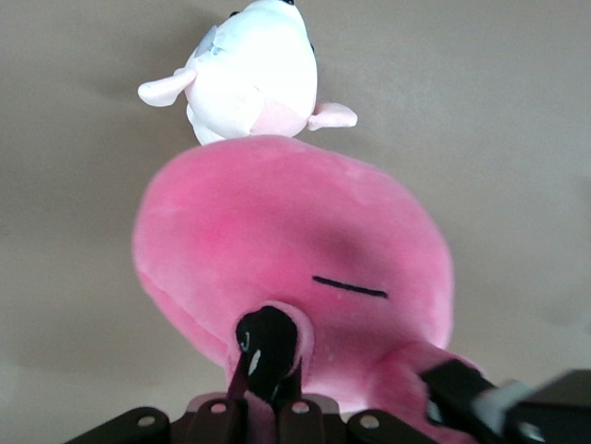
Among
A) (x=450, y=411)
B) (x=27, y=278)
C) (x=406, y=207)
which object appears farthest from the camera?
(x=27, y=278)

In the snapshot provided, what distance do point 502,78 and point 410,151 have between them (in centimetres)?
14.5

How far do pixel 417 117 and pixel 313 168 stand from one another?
0.348 meters

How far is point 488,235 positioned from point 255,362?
0.533 metres

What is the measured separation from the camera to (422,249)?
0.193 meters

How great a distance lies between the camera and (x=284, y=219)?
0.184 metres

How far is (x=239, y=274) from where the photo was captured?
17.6 centimetres

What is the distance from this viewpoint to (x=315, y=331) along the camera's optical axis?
166mm

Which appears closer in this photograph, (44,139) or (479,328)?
(44,139)

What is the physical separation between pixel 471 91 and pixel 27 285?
1.887 ft

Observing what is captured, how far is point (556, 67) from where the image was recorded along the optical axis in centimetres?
52.6

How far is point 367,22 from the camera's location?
0.456 metres

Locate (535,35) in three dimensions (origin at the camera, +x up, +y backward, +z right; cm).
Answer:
(22.6, -50.5, 29.2)

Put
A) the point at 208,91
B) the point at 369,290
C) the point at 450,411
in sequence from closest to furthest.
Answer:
1. the point at 450,411
2. the point at 369,290
3. the point at 208,91

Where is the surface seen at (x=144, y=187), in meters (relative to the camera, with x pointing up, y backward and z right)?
(0.038, -0.459, -0.168)

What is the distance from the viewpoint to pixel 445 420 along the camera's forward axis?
148mm

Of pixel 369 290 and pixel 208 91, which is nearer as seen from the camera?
pixel 369 290

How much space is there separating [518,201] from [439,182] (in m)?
0.134

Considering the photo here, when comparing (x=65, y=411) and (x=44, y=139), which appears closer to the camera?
(x=44, y=139)

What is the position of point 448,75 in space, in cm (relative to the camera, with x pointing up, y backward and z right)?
(17.4, -49.6, 18.3)

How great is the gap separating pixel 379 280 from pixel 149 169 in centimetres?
35.1

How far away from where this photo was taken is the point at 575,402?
0.473 ft

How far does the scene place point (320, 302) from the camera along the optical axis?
0.557 ft
